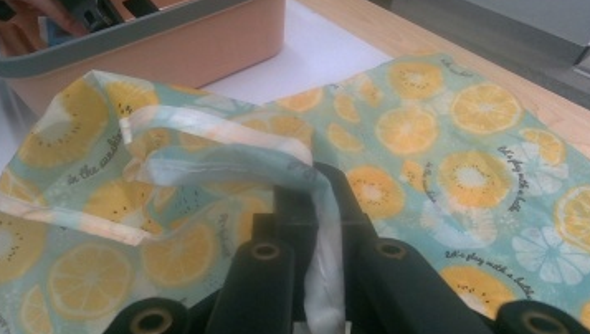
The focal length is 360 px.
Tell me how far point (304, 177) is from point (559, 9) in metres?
1.699

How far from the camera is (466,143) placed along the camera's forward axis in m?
0.283

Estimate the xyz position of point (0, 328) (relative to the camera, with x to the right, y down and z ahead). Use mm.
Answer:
(-173, 95, 198)

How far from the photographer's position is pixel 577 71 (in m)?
1.392

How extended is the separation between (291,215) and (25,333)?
8.29 inches

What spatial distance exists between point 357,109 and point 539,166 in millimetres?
139

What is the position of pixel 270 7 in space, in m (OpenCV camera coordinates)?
(-0.023, -0.148, 0.334)

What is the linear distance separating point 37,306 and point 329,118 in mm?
246

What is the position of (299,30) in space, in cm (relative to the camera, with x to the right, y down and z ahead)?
(0.5, -15.8, 41.9)

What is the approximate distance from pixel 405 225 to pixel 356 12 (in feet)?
1.059

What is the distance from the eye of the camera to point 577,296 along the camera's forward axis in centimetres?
21.4

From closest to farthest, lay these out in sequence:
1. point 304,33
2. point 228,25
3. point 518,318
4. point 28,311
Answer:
point 518,318, point 28,311, point 228,25, point 304,33

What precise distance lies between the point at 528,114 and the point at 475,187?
0.241 feet

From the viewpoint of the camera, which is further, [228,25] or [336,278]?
[228,25]

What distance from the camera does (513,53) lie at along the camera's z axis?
1469 mm

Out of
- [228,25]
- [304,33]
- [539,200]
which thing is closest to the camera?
[539,200]

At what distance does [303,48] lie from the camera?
0.395 meters

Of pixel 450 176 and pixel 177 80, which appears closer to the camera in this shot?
pixel 450 176

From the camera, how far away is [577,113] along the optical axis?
351mm

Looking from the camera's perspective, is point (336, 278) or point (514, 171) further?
point (514, 171)

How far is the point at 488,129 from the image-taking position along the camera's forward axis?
28.4 centimetres

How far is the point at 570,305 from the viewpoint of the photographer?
0.694ft

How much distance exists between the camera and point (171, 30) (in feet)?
0.949
